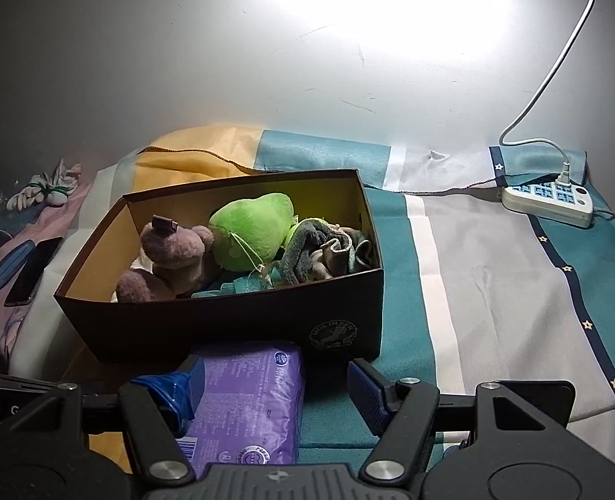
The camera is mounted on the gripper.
Find the distance between the point at (x=435, y=254) and the camera. Report lengths in mm.
469 mm
Straight-line distance, the point at (x=537, y=23) to the point at (x=227, y=436) in mm?
748 mm
Q: distance between the point at (x=435, y=254) and the point at (x=38, y=374) in mm?
560 mm
How far off is the point at (x=245, y=349) from the point at (x=71, y=189) in mm?
740 mm
From the camera, how far is the point at (x=227, y=436) in mm?
232 mm
Which one's nearer, the point at (x=71, y=189) or the point at (x=38, y=374)?
the point at (x=38, y=374)
In this picture, how far from the camera is the point at (x=245, y=349) in mm?
301 mm
